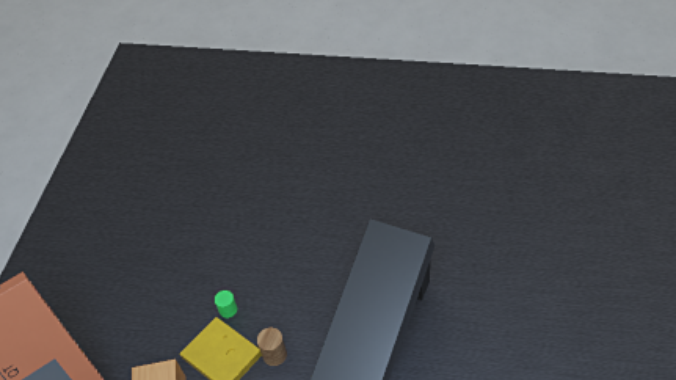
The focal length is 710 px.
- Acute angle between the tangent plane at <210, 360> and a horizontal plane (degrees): 0°
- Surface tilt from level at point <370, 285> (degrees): 21°
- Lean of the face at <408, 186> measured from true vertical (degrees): 90°
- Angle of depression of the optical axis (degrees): 51°
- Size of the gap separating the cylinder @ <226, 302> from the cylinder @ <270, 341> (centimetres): 6.7 cm
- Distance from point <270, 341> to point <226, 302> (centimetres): 9.2 cm
